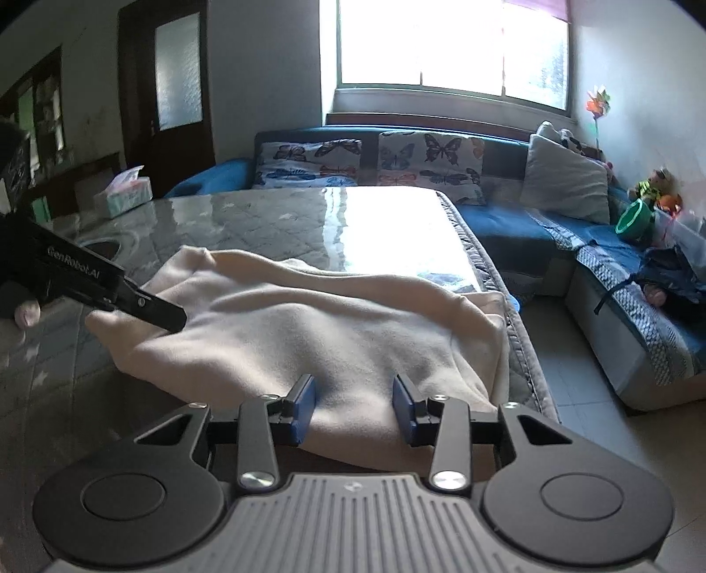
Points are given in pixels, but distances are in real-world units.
1. Length of the straight line joining point 229,518 and point 626,319? Tell me briefly.
Straight-line distance, point 229,518 to point 626,319: 1.29 m.
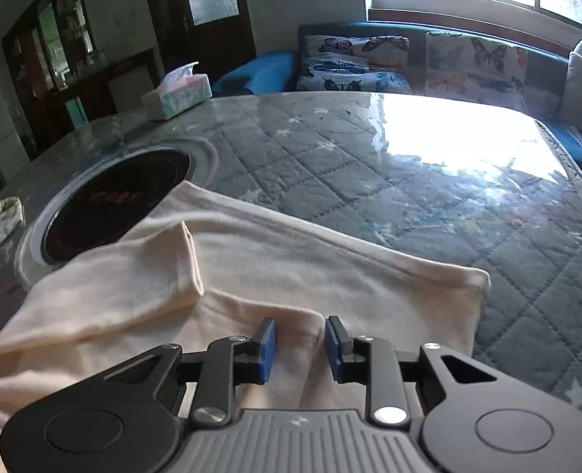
2. Length of the straight line joining point 208,379 and point 518,97? Tell me briefly.
Straight-line distance, point 208,379 to point 518,97: 1.90 m.
